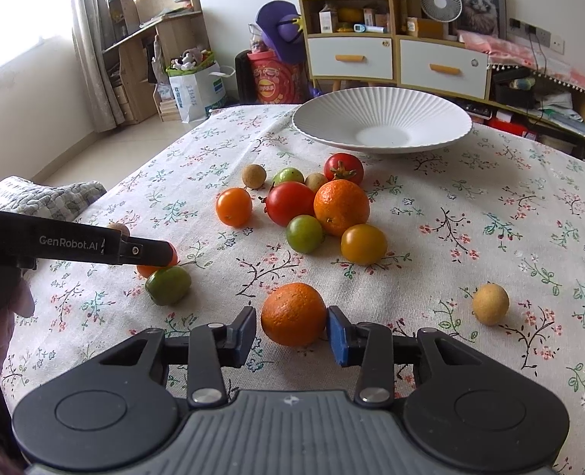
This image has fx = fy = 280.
Q1. Depth difference? pixel (448, 27) vs. pixel (404, 121). I need it in inches. Roughly is fine.
A1. 19

Q2. From the camera, how far is pixel (242, 277), in inches? Roughly is fine.
A2. 8

Q3. Calculate the distance from pixel (404, 121) to pixel (429, 65). I need it in inches. Roughly is fine.
A3. 33

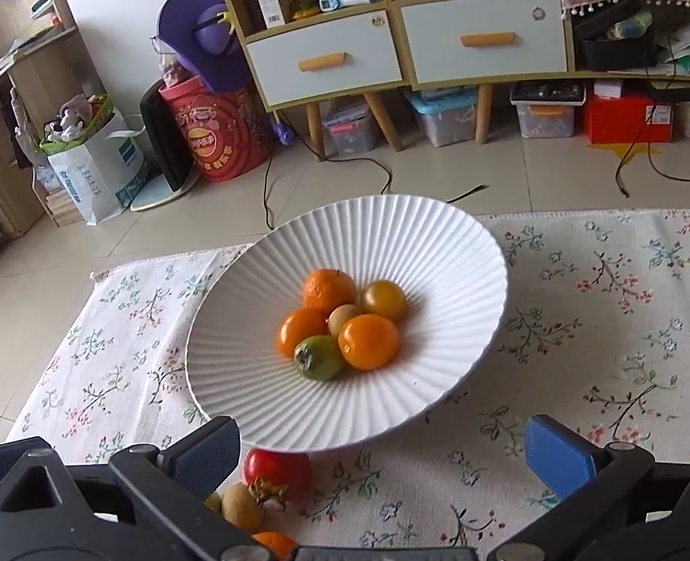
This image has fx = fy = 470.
Q4. Depth difference? pixel (607, 12) vs. pixel (435, 421). I need it in inches. Roughly is fine.
A4. 20

Q5. From the camera, how far is pixel (435, 90), in inches? Roughly is fine.
A5. 44

Q6. Calculate the distance from pixel (629, 306) to pixel (607, 12). I need it in inches. Roughly is fine.
A6. 34

